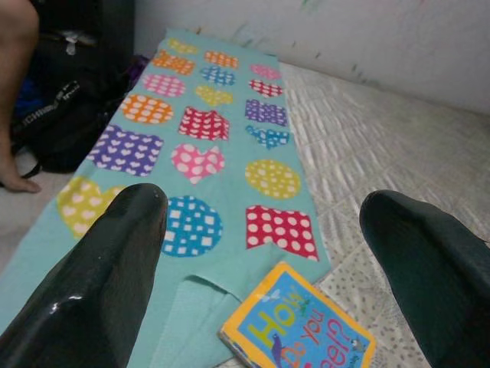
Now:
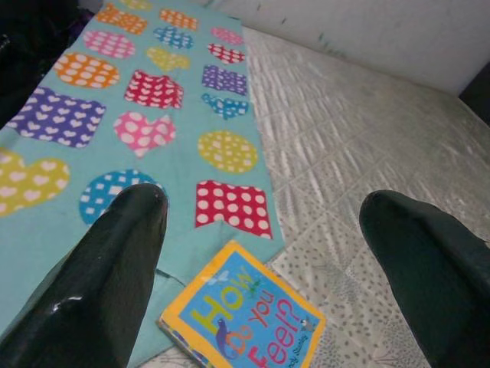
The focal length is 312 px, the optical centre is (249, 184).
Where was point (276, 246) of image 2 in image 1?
[323, 268]
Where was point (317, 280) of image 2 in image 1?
[365, 302]
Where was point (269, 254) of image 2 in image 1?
[316, 275]
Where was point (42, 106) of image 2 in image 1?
[112, 141]
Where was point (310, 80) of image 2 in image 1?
[346, 110]
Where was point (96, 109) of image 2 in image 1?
[156, 142]
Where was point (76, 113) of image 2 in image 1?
[139, 147]
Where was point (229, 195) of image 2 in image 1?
[276, 219]
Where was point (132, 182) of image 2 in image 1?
[189, 206]
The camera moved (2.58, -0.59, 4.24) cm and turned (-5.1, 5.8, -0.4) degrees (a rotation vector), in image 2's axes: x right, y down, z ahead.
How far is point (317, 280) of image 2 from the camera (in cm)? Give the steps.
Match in image 1: (365, 302)
Lens distortion: small
Without the rotation = (365, 302) rotated by (5.1, -5.8, 0.4) degrees = (327, 269)
Disparity in y = 269 - 280 = -11 px
Pixels from centre = 269 - 184 = 85 px
Depth = (focal length · move down - pixels from centre · move ahead) / disparity = (312 · (-0.59) - 85 · 4.24) / (-11) = (-184.08 - 360.4) / (-11) = -544.48 / (-11) = 49.5 cm
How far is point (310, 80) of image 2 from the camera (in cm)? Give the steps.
Match in image 1: (346, 110)
Lens distortion: small
Without the rotation = (346, 110) rotated by (5.1, -5.8, 0.4) degrees = (315, 83)
Disparity in x = 315 - 310 = 5 px, too small to triangulate
Depth by eye ≈ 107.5 cm
